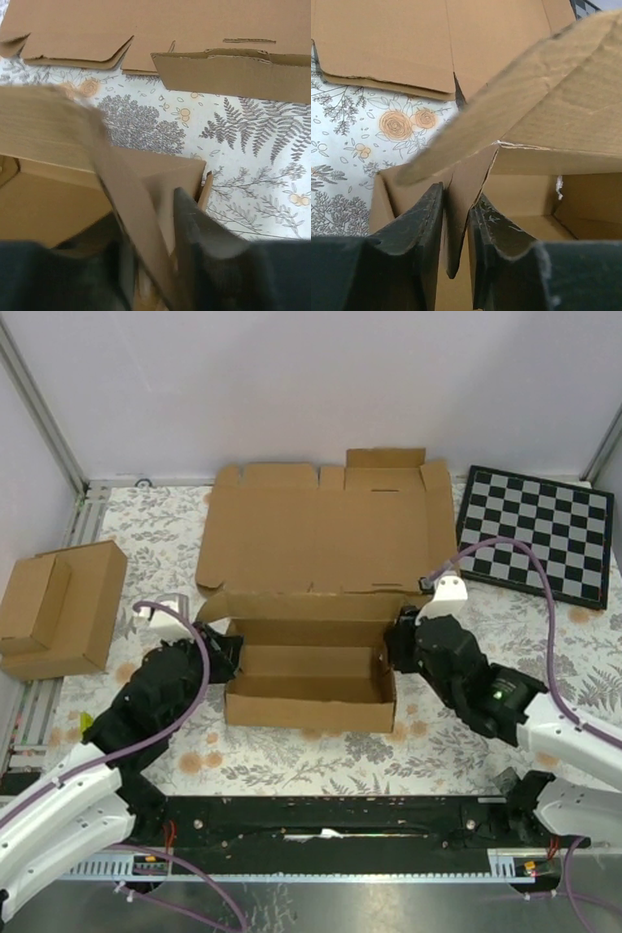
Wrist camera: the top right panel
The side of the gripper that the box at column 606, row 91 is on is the right.
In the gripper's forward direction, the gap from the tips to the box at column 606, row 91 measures 0.5 cm.
